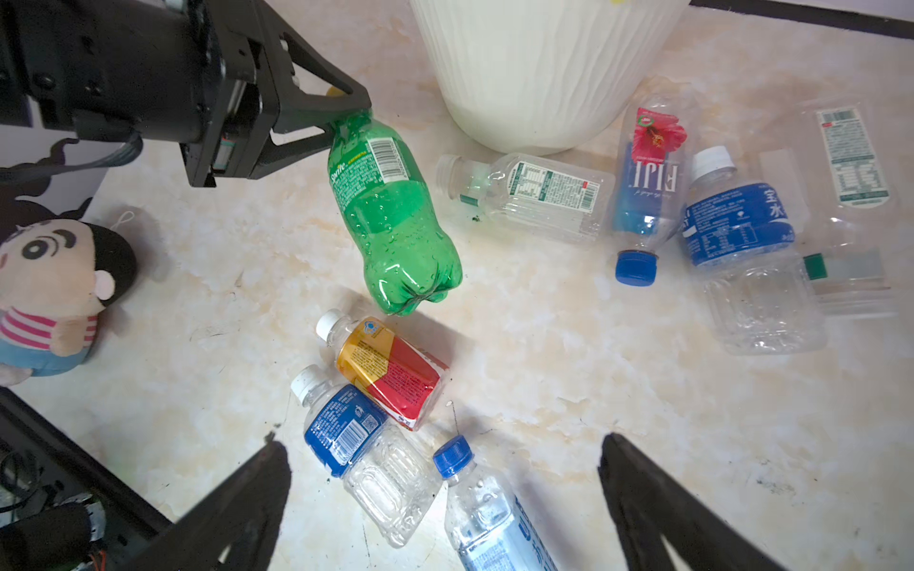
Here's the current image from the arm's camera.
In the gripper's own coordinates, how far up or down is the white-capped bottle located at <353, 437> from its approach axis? Down by 150 millimeters.
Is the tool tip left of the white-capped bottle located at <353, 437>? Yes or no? No.
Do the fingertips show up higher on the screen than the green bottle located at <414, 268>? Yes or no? No.
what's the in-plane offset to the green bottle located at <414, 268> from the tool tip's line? Left by 15 millimeters, then up by 3 millimeters.
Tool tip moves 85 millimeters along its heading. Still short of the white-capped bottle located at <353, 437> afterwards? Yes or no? Yes.
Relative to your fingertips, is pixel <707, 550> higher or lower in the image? Lower.
